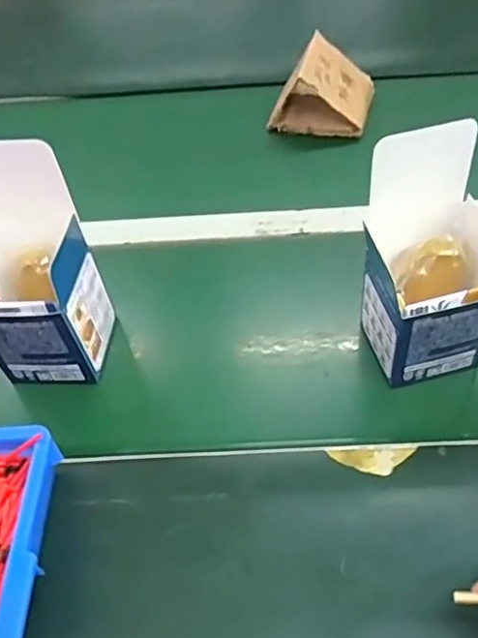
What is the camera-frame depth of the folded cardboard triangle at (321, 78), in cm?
71.5
